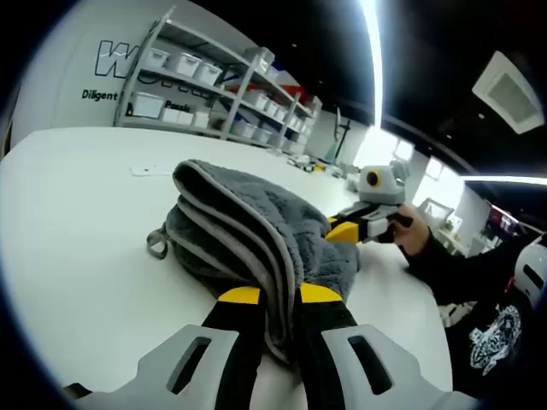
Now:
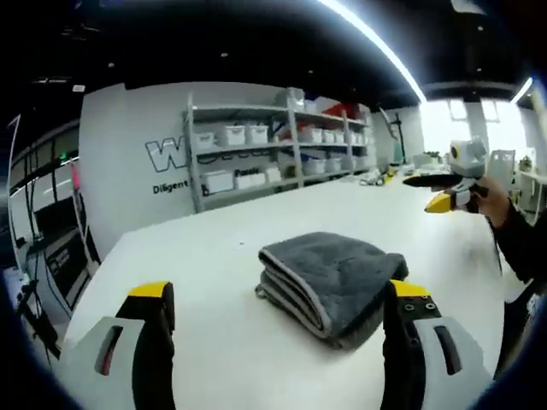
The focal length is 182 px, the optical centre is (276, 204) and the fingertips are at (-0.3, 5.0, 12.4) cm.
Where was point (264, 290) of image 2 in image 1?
[168, 241]
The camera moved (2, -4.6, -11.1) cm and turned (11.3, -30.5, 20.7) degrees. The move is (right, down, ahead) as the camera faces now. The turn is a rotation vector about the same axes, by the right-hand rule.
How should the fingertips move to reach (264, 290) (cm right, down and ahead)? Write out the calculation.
Match in image 1: (168, 241)
Lens distortion: too large to triangulate
Estimated depth ≈ 26.1 cm
Right of the camera ≈ -1.9 cm
Down from the camera ≈ 13.5 cm
From the fingertips = (right, down, depth) - fingertips = (-1.9, 13.5, 26.1) - (-0.3, 5.0, 12.4) = (-1.6, 8.5, 13.7) cm
Between the fingers? no
